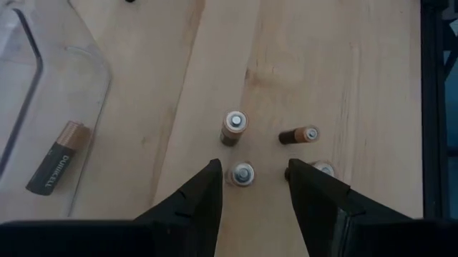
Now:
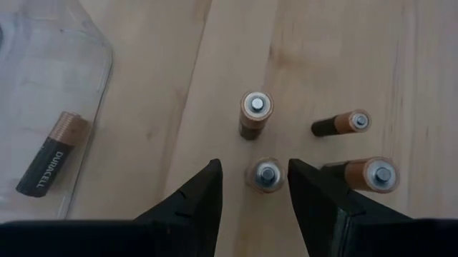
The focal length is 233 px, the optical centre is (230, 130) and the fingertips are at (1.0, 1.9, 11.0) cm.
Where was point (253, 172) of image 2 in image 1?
[232, 172]
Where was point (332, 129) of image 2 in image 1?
[293, 139]
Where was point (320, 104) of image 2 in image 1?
[286, 118]
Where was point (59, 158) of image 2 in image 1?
[65, 161]
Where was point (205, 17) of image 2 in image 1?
[192, 43]
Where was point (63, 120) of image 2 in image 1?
[69, 128]
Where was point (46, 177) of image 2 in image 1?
[53, 178]
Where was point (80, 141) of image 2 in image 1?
[82, 147]
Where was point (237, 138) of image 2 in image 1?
[218, 145]
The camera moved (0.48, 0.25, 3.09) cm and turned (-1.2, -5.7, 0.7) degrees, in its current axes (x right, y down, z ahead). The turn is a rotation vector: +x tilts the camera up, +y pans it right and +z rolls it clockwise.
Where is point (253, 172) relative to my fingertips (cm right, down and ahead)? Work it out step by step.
Same point in image 1: (232, 172)
Lens distortion: small
Without the rotation = (232, 172) rotated by (1.2, 5.7, -0.7) degrees = (256, 167)
Disparity in y = 167 - 172 = -5 px, too small to triangulate
Depth by eye ~ 9.1 cm
Right of the camera = (x - centre x) * depth / focal length = (253 - 230) * 9.1 / 233 = 0.9 cm
Down from the camera = (y - centre y) * depth / focal length = (172 - 130) * 9.1 / 233 = 1.6 cm
Offset = (right, down, depth) - fingertips = (0.9, 1.6, 9.1) - (1.0, 1.9, 11.0) = (-0.1, -0.3, -1.9) cm
Between the fingers? yes
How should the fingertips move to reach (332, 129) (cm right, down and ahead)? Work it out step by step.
Same point in image 1: (293, 139)
Lens distortion: small
Without the rotation = (293, 139) rotated by (1.2, 5.7, -0.7) degrees = (319, 133)
Disparity in x = 319 - 332 = -13 px
Pixels from centre = 319 - 230 = 89 px
Depth = (focal length * move right - pixels from centre * move ahead) / disparity = (233 * 0.48 - 89 * 3.09) / (-13) = (111.84 - 275.01) / (-13) = -163.17 / (-13) = 12.6 cm
Right of the camera = (x - centre x) * depth / focal length = (332 - 230) * 12.6 / 233 = 5.5 cm
Down from the camera = (y - centre y) * depth / focal length = (129 - 130) * 12.6 / 233 = -0.1 cm
Offset = (right, down, depth) - fingertips = (5.5, -0.1, 12.6) - (1.0, 1.9, 11.0) = (4.5, -2.0, 1.6) cm
Between the fingers? no
